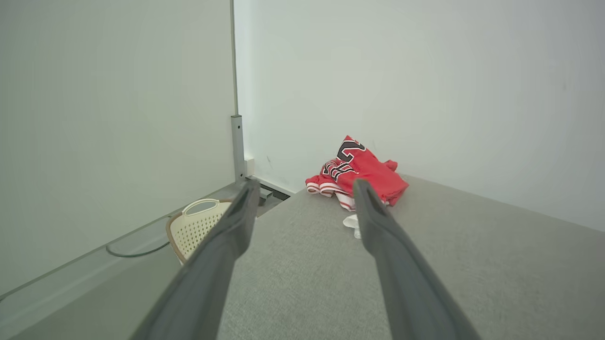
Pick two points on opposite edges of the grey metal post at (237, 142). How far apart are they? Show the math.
True span ≈ 29.3 cm
Opposite edges: (236, 115), (240, 182)
Span in the image = √((240 - 236)² + (182 - 115)²) = 67 px
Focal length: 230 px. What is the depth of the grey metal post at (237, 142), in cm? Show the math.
Depth = focal length × true span / span in the image = 230 × 29.3 / 67 = 100.6 cm
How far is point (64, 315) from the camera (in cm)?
53.6
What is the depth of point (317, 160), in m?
0.89
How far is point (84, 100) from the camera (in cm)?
53.6
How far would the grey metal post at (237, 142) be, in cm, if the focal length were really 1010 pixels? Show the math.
Depth = focal length × true span / span in the image = 1010 × 29.3 / 67 = 441.7 cm
